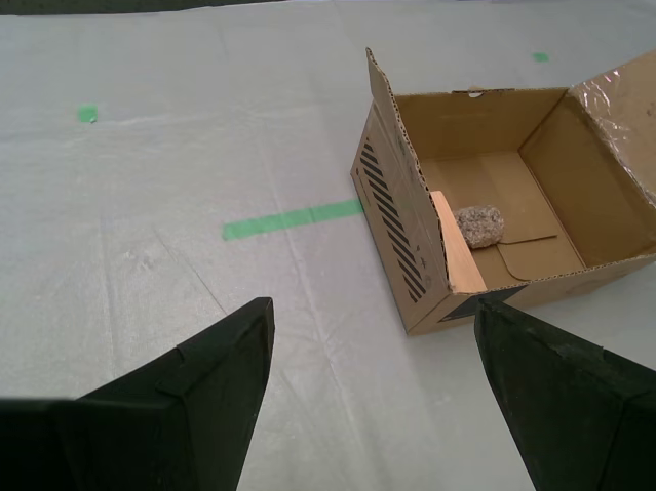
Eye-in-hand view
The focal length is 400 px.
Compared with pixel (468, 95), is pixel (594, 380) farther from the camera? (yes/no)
no

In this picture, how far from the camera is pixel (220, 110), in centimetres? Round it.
about 48 cm

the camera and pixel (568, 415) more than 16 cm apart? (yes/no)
no

